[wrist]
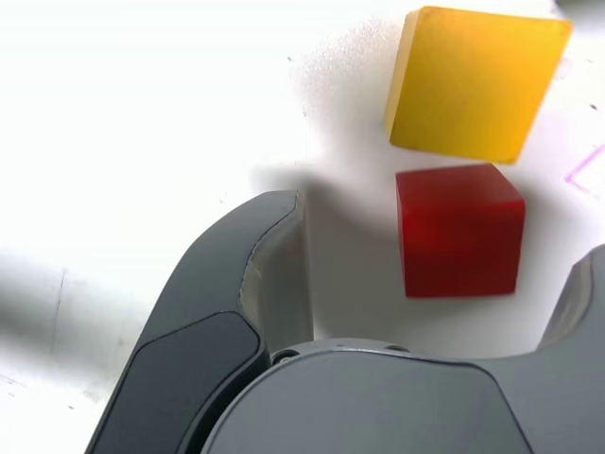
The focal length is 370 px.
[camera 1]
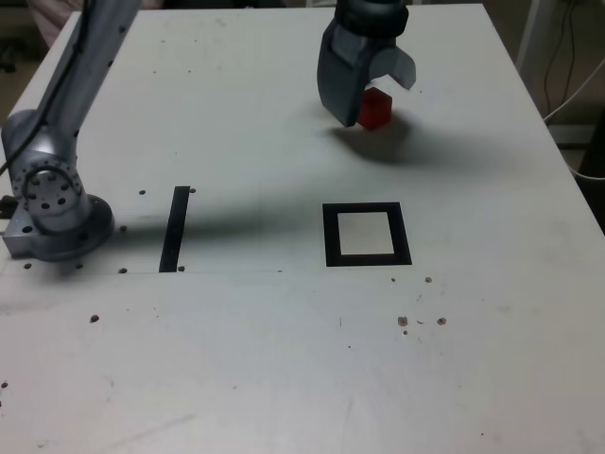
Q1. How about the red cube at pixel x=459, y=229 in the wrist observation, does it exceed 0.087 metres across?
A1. nope

